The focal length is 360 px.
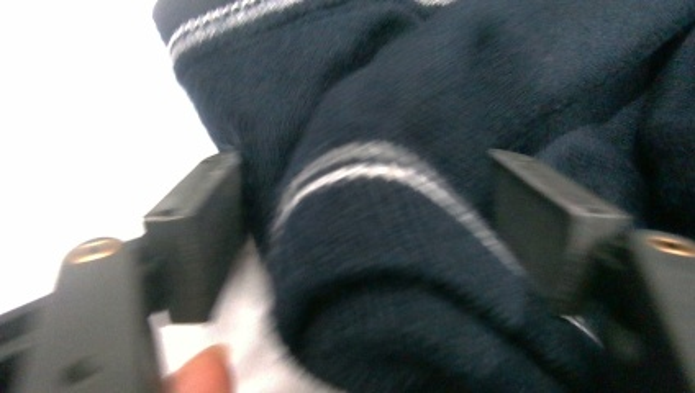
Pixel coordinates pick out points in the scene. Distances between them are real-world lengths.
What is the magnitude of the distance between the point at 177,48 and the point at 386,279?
0.108 meters

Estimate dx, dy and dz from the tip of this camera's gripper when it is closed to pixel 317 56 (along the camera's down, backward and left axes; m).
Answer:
(-0.043, -0.012, 0.015)

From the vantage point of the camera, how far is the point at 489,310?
0.274 feet

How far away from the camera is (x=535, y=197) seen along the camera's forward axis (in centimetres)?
8.6

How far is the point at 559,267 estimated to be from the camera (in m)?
0.078

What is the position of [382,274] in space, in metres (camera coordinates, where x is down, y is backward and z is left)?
(0.019, -0.086, -0.008)

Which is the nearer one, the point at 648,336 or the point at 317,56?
the point at 648,336

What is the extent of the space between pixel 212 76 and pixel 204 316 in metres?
0.084

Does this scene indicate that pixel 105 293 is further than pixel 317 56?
No

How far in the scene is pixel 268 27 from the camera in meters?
0.124

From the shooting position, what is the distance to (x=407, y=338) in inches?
3.13

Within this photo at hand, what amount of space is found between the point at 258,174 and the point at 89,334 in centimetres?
6.6

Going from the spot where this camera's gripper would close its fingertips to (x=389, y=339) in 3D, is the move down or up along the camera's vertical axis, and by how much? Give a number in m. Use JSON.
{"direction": "down", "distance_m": 0.037}

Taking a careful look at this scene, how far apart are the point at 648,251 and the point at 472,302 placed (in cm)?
3.5

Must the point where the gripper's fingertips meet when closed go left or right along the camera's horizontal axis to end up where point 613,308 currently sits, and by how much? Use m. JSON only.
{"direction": "right", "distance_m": 0.047}

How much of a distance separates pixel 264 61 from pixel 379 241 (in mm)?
76

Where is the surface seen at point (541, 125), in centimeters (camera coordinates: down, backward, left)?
(-2.6, -12.6, -6.9)

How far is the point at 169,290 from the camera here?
0.078m

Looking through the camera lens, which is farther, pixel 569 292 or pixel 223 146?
pixel 223 146

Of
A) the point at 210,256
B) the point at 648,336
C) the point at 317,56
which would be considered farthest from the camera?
the point at 317,56

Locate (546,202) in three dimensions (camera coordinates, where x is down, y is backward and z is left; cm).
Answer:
(0.1, -8.2, -4.6)

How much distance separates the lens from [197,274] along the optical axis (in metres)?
0.079

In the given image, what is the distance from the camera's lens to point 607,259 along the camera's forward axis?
72 millimetres

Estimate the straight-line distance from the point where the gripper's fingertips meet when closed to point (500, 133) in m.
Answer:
0.050

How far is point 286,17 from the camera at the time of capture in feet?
0.406

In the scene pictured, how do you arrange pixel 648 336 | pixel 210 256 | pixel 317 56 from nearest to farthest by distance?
1. pixel 648 336
2. pixel 210 256
3. pixel 317 56
